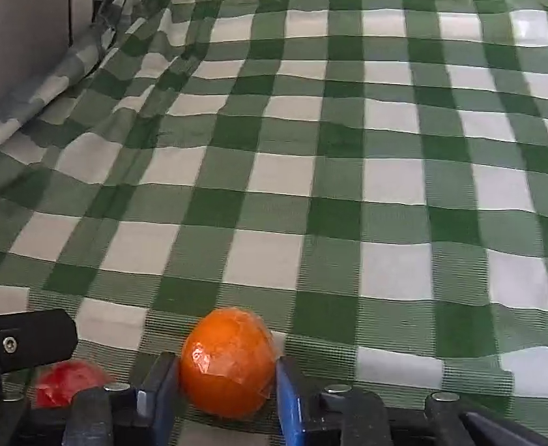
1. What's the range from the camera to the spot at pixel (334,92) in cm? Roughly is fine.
32 cm
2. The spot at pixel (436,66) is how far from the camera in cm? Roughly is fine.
34 cm
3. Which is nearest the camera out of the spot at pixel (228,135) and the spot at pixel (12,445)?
the spot at pixel (12,445)
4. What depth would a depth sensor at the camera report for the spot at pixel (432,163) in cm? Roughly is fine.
27 cm
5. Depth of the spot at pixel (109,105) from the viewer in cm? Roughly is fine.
32 cm
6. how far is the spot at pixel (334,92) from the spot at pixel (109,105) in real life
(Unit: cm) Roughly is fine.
15 cm
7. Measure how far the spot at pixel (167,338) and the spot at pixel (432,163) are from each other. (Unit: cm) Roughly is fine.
17 cm
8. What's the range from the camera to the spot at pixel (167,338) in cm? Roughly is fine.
20 cm
